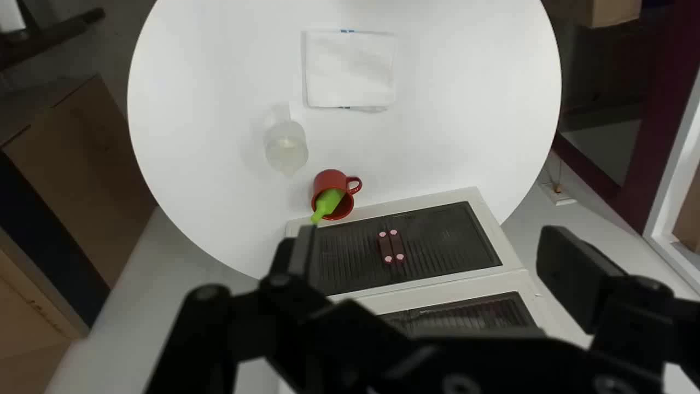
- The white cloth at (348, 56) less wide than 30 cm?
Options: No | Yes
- Yes
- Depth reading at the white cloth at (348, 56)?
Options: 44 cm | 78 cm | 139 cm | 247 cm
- 78 cm
